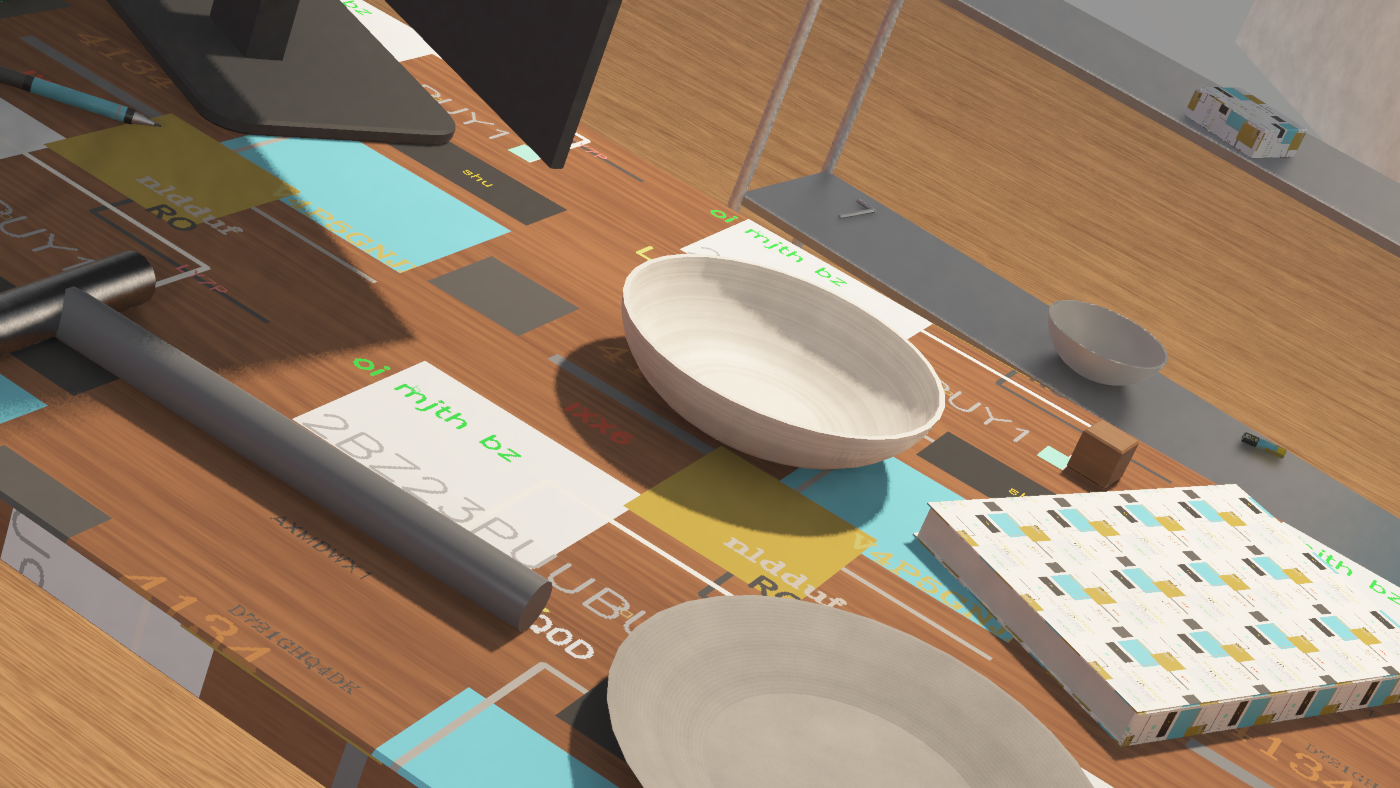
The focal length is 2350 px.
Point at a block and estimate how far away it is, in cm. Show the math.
Pixel: (1102, 454)
Edges: (1088, 478), (1117, 429)
Size in pixels = √((1117 − 1088)² + (478 − 429)²) = 57 px
Real size ≈ 3.2 cm
Distance from the camera = focal length × real size ÷ size in pixels = 2350 × 3.2 ÷ 57 = 131.9 cm
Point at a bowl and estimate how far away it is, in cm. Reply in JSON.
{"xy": [777, 362], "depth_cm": 130.1}
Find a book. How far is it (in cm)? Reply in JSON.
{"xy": [1170, 607], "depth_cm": 118.6}
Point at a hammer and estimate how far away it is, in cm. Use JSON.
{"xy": [259, 429], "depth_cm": 103.1}
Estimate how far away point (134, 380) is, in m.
1.053
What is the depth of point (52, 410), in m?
1.027
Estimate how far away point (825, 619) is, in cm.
106.3
